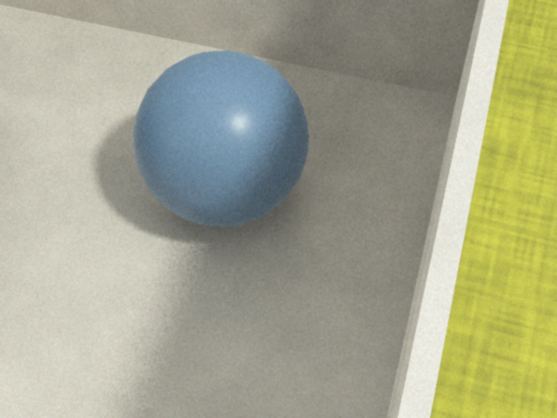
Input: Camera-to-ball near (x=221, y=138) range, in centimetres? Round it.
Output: 35
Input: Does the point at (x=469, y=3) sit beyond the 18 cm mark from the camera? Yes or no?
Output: Yes.
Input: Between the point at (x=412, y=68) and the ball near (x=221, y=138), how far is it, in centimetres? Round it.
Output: 12
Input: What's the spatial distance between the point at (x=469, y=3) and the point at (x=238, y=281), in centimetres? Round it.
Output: 14
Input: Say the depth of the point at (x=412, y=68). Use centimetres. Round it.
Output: 43
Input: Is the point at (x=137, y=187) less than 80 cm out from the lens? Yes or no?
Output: Yes.
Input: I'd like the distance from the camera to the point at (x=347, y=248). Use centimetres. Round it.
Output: 39
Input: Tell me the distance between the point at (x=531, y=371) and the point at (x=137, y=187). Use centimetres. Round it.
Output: 17
